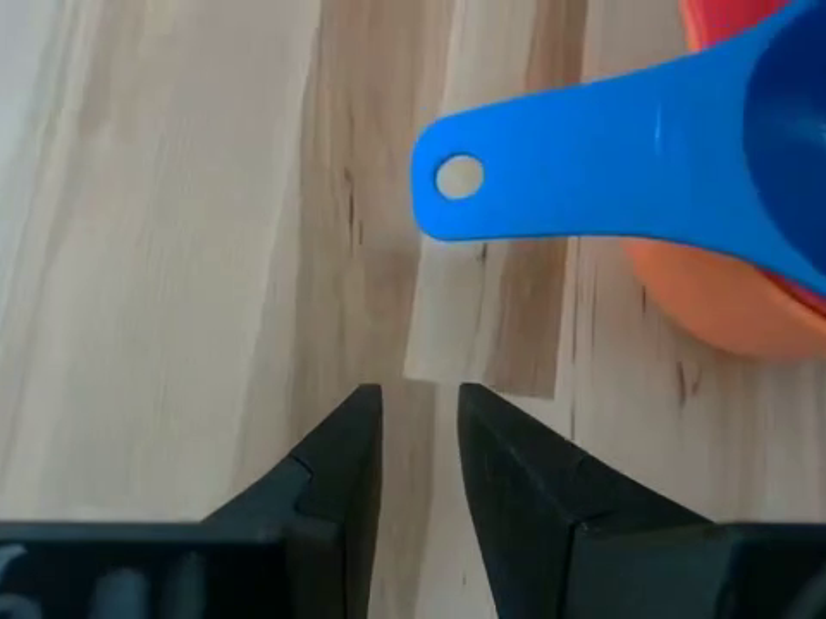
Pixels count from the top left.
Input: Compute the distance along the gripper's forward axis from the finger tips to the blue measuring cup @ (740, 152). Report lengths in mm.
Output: To be level with the blue measuring cup @ (740, 152), the gripper must still advance 17 millimeters.
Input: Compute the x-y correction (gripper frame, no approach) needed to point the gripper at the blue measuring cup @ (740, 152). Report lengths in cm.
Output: To line the gripper up with the blue measuring cup @ (740, 152) in its own frame, it should move 6.2 centimeters right and 4.8 centimeters up.
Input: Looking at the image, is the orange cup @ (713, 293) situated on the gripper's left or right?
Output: To grasp the orange cup @ (713, 293), the jaws have to slide right.
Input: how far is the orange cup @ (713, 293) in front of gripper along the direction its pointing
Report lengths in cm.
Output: The along-axis distance from the fingertips to the orange cup @ (713, 293) works out to 3.1 centimeters.
